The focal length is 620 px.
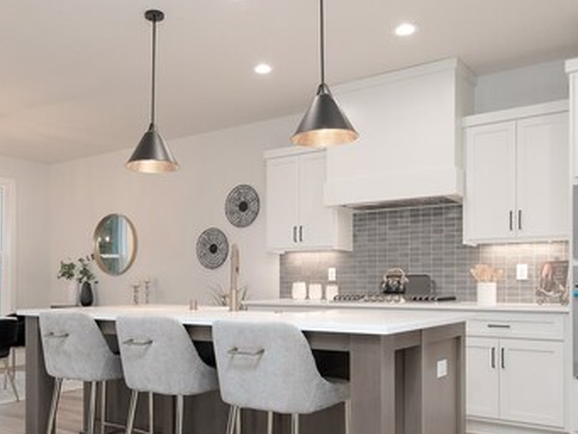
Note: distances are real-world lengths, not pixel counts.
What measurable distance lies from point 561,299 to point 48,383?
360 cm

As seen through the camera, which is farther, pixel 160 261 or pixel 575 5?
pixel 160 261

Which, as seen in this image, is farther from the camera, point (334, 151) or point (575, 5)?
point (334, 151)

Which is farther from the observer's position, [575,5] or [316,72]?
[316,72]

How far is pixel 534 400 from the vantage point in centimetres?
419

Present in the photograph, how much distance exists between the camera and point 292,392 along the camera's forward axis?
243cm

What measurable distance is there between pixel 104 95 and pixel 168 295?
2.50m

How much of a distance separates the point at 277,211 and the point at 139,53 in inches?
78.1

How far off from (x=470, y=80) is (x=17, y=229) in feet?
18.7

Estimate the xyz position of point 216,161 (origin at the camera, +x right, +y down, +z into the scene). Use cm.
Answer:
(-79, -59, 666)

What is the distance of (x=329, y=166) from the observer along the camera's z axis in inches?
208

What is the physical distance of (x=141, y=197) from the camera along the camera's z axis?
7.26 metres

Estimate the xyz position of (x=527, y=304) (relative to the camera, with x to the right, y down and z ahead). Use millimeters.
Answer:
(1659, 618, 4494)

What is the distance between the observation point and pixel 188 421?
3438 mm

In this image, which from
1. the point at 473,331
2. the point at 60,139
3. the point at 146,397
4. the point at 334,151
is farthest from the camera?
the point at 60,139

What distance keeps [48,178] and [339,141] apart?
602cm

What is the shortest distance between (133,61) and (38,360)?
2.26 m

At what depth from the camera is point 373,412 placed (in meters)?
2.38

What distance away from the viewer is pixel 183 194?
6.88m

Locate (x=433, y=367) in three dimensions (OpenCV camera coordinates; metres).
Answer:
(0.65, 0.68, 2.86)

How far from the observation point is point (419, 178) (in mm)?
4825

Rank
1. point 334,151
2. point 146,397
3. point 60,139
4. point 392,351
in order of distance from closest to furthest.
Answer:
point 392,351 → point 146,397 → point 334,151 → point 60,139

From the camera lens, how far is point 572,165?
13.6 ft
